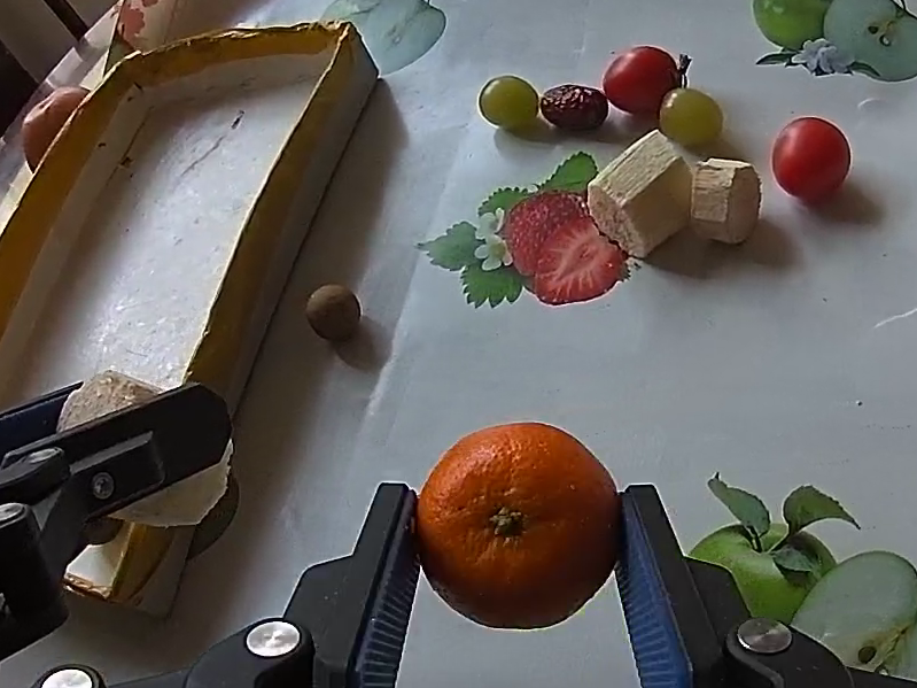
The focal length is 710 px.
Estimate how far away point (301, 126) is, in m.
0.292
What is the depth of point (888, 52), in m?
0.273
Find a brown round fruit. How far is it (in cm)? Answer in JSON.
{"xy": [331, 311], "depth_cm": 26.1}
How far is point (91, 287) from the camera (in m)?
0.341
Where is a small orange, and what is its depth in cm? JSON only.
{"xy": [515, 513], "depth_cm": 10.5}
